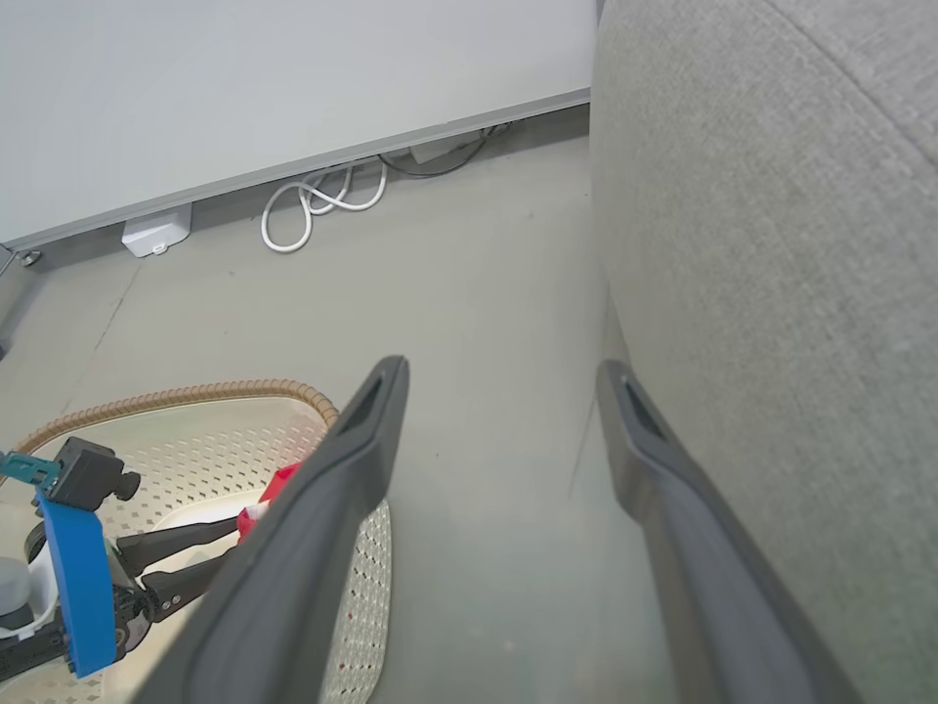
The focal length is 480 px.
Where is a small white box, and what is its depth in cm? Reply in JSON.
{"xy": [153, 235], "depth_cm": 70.8}
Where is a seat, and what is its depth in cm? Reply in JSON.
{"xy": [862, 245], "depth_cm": 10.6}
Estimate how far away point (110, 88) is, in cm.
53.7
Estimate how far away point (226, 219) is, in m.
0.73
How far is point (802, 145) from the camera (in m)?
0.13
